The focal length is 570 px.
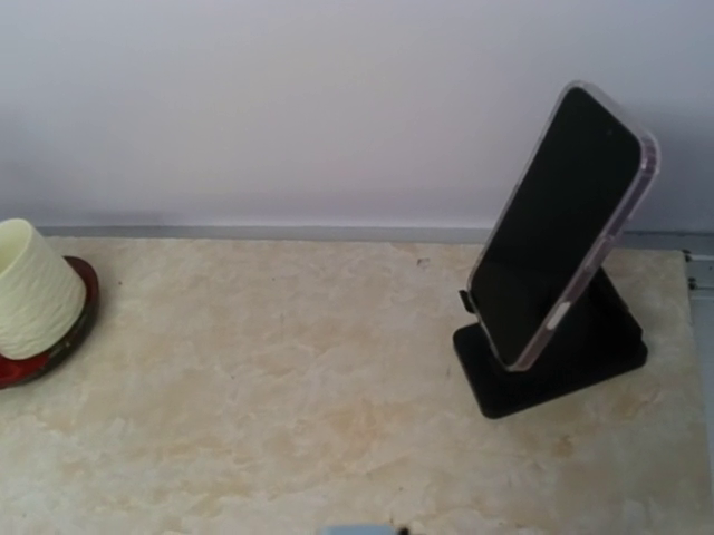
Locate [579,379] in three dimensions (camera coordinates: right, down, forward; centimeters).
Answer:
(14.2, 6.9, 33.7)

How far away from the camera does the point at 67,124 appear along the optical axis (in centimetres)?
51.0

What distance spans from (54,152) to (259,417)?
0.371 metres

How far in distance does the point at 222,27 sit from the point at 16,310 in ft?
0.913

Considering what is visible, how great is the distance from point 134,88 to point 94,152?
10.5 centimetres

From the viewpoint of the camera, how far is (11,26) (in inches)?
17.31

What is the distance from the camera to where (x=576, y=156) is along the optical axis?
0.260 metres

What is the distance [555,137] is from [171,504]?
1.042 feet

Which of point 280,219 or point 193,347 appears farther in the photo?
point 280,219

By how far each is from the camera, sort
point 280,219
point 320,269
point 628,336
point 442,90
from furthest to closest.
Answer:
point 280,219
point 320,269
point 442,90
point 628,336

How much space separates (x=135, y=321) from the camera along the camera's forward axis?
473 millimetres

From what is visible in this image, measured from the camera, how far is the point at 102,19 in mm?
415

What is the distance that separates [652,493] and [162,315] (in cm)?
38.7

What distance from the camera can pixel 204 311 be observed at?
0.462 metres

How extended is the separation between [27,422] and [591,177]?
44.3 cm

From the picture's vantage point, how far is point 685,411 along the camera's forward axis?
309 millimetres

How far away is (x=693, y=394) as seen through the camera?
1.034 ft

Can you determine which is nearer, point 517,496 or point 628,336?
point 517,496

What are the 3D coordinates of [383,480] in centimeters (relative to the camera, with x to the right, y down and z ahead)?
(1.9, 12.7, 32.7)

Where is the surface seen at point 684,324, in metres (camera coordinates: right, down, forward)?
(0.224, 0.038, 0.350)

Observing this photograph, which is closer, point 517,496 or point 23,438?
point 517,496

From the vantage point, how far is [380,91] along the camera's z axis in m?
0.406

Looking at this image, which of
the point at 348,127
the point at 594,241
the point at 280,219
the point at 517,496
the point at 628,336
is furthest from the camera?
the point at 280,219
